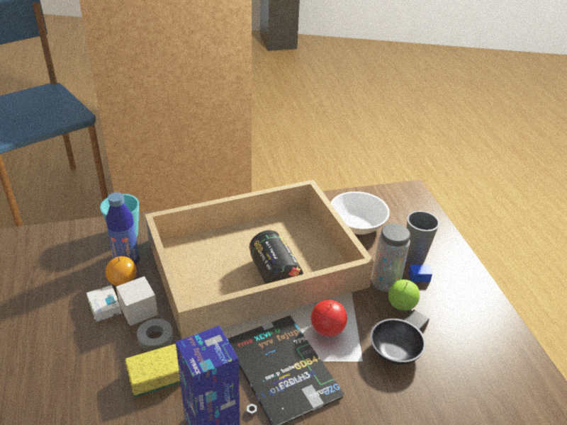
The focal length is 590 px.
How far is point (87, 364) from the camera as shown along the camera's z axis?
1.050 metres

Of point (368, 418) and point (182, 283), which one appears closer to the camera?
point (368, 418)

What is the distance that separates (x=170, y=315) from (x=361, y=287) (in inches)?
15.39

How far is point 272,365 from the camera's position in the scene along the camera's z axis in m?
1.051

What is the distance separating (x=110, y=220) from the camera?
1170 mm

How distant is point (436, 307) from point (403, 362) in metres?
0.190

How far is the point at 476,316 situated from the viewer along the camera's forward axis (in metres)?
1.173

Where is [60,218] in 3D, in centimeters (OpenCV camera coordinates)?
(-99.2, 2.7, 260.8)

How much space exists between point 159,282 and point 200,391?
1.382 ft

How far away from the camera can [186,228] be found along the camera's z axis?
51.96 inches

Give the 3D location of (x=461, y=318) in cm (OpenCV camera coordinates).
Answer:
(35.3, 21.1, 116.7)

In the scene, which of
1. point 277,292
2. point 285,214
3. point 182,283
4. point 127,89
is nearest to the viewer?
point 277,292

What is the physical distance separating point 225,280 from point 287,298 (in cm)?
15.2

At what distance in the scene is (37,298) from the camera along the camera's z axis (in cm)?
116.9

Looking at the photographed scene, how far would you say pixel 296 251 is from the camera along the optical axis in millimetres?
1300

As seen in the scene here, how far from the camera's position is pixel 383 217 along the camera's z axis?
4.490 ft

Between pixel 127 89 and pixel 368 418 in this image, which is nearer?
pixel 368 418
